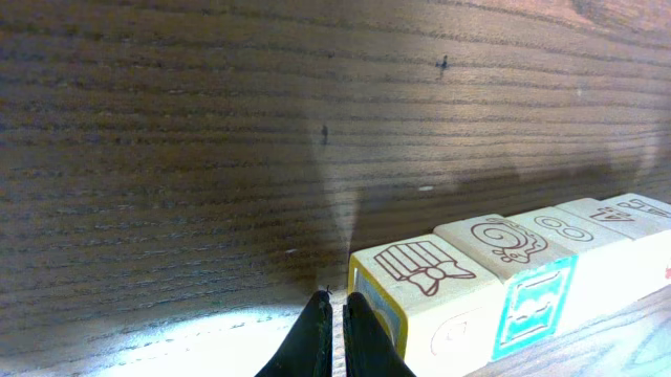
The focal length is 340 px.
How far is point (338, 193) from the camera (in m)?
0.093
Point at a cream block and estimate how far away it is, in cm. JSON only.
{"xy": [532, 265], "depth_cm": 9.4}
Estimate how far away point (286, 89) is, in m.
0.077
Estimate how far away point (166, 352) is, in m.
0.086
